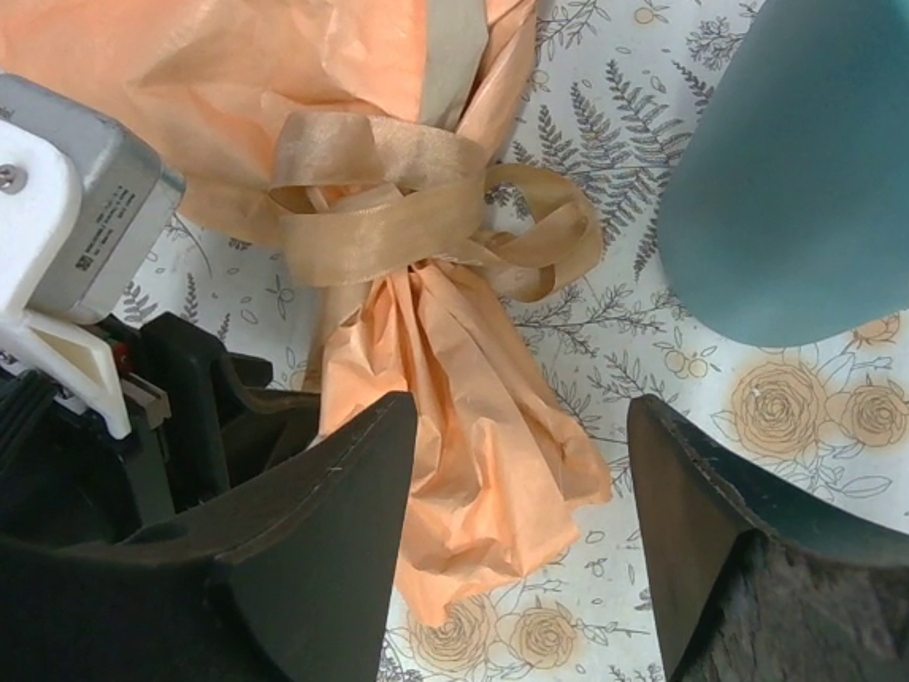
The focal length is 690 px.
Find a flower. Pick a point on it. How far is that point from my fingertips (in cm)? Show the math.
Where the fingertips would meet: at (519, 411), depth ≈ 14.9 cm
Flower: at (449, 644), depth ≈ 30.0 cm
Forward = object depth − fingertip depth = 30.0 − 14.9 = 15.1 cm
Right of the fingertips ≈ -3.2 cm
Down from the fingertips ≈ 12.1 cm
Straight-line distance = √(forward² + right² + down²) = √(15.1² + (-3.2)² + 12.1²) = 19.6 cm
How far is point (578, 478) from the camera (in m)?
0.264
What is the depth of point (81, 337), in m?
0.146
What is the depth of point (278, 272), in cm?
32.2
